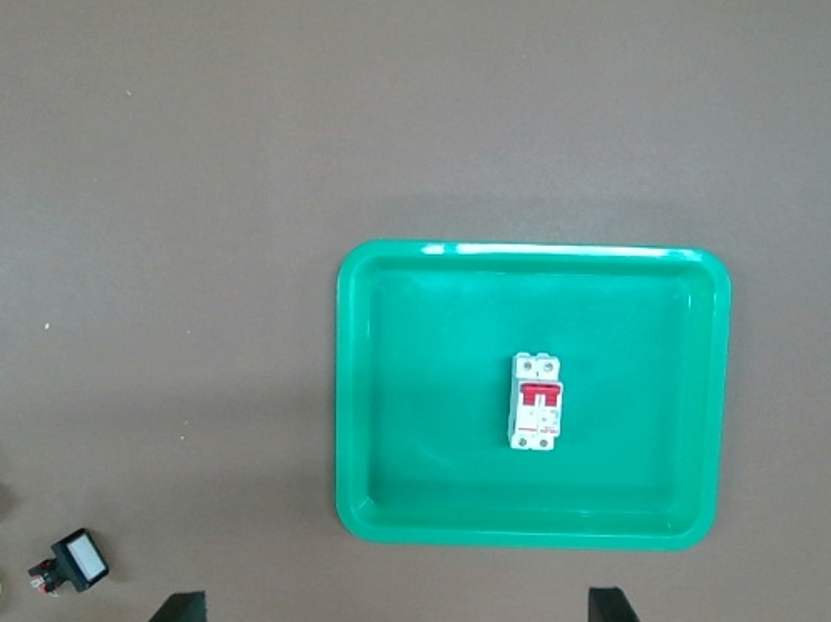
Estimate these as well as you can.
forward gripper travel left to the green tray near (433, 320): 0.423 m
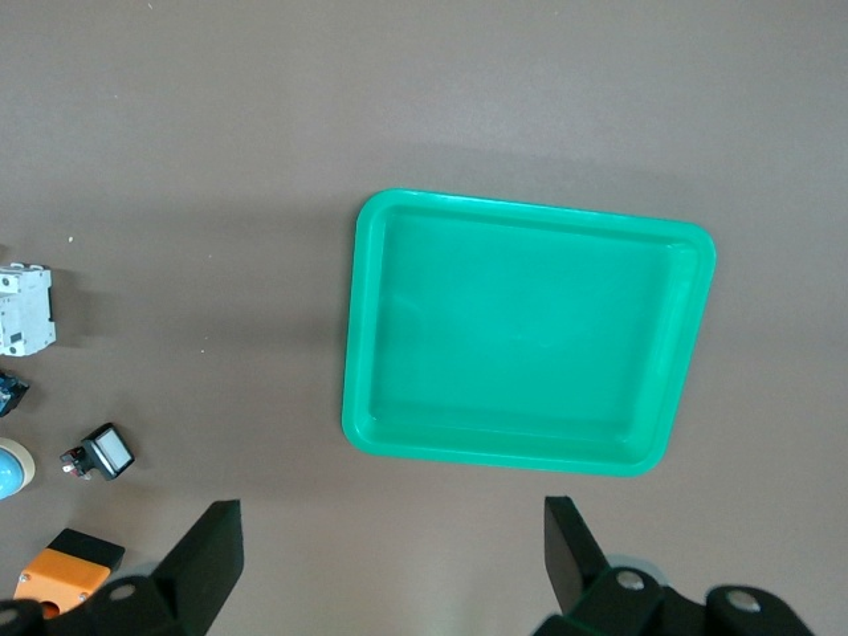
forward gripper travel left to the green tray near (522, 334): 0.354 m
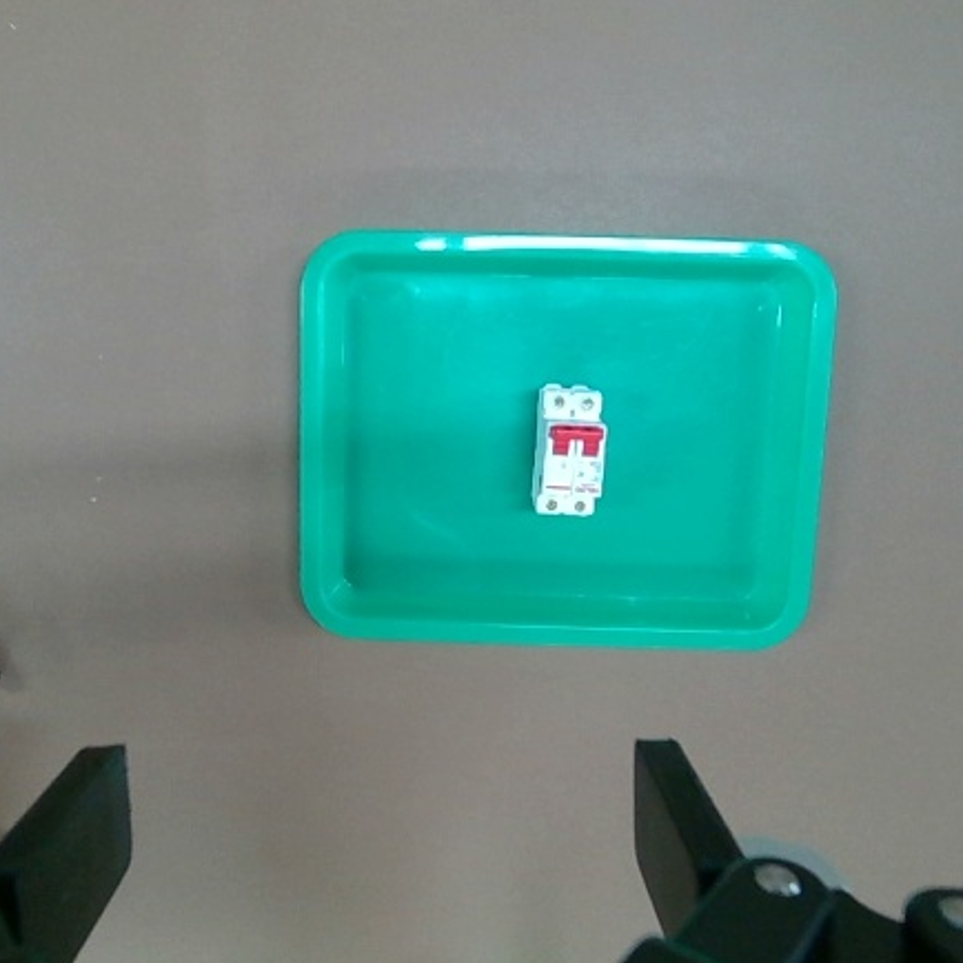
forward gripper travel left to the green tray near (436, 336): 0.414 m
